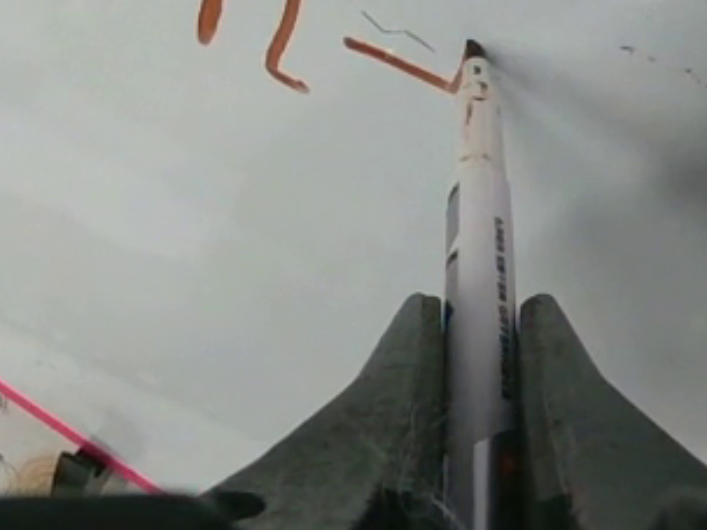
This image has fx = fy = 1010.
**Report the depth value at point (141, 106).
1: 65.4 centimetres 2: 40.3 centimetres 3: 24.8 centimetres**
3

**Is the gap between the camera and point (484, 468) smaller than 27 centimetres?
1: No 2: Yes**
2

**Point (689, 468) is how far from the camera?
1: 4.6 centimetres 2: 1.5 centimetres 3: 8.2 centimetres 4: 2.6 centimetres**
3

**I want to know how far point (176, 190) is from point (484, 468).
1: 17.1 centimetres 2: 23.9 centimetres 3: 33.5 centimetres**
1

